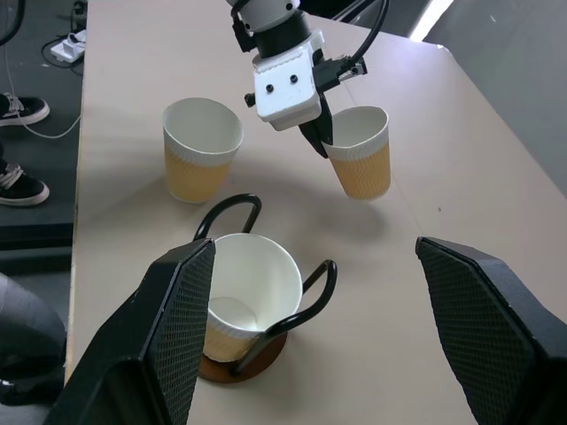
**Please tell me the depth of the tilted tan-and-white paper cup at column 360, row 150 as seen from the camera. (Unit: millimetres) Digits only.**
340

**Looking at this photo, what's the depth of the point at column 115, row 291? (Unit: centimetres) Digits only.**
29.0

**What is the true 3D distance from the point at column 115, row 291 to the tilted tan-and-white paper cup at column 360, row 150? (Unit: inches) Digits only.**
10.1

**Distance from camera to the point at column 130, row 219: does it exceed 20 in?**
No.

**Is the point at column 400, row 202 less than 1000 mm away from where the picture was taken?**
Yes.

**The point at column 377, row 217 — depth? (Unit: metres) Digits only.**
0.441

